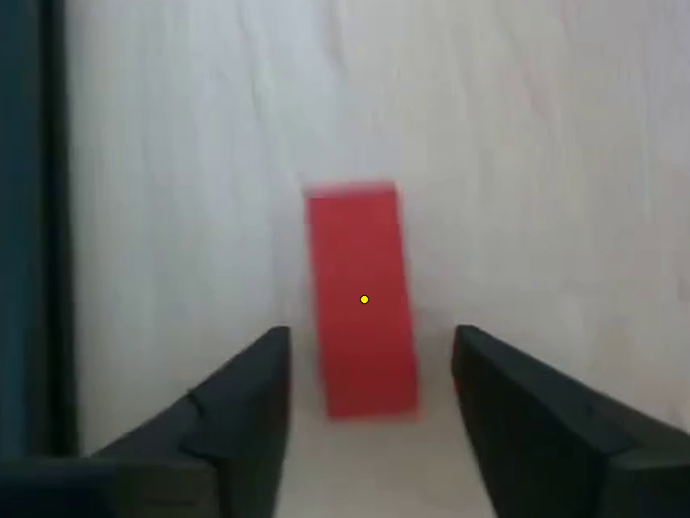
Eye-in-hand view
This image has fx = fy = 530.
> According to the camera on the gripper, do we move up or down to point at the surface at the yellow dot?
Up.
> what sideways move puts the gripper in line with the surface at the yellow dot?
Left by 0.002 meters.
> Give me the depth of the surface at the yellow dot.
0.110 meters.
